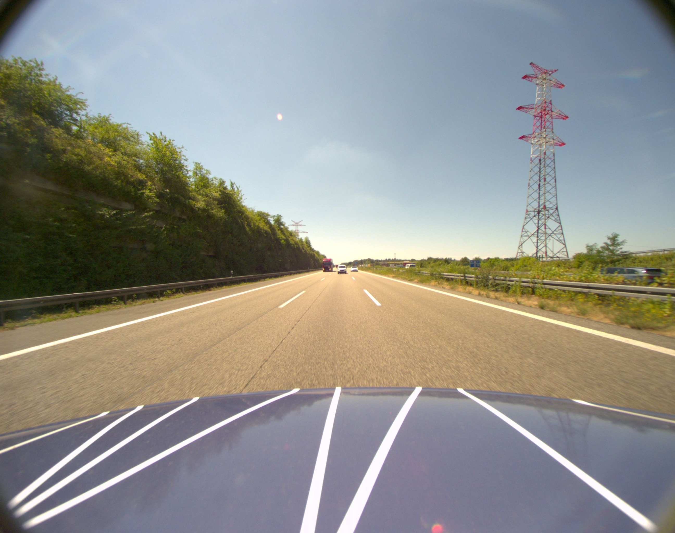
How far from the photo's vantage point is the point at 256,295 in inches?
556

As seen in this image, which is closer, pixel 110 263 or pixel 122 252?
pixel 110 263

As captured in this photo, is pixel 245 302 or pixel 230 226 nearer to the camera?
pixel 245 302

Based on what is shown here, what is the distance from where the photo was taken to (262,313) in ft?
28.7

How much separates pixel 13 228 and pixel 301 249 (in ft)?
212

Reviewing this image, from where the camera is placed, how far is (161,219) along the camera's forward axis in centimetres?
1780

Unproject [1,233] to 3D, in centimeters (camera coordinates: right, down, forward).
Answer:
(-1286, -135, 903)

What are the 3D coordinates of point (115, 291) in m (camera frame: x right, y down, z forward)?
(-11.59, 1.14, 12.32)

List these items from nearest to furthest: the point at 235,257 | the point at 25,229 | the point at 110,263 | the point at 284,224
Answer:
the point at 25,229
the point at 110,263
the point at 235,257
the point at 284,224

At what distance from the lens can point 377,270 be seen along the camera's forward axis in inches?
1996

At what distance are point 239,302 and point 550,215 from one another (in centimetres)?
9587

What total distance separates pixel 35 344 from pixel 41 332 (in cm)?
158

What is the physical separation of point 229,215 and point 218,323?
2666cm

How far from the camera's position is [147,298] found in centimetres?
1421

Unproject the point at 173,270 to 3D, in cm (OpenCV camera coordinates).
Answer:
(-1200, 12, 1720)

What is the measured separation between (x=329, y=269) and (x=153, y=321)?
60937 millimetres

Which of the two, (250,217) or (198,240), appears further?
(250,217)

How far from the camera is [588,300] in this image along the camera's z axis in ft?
25.2

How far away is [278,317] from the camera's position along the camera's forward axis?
793 cm

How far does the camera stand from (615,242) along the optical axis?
32905mm

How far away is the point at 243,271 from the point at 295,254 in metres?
38.5

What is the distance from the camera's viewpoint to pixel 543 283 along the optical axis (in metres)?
9.23

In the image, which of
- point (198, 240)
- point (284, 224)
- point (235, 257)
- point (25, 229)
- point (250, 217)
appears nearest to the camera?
point (25, 229)
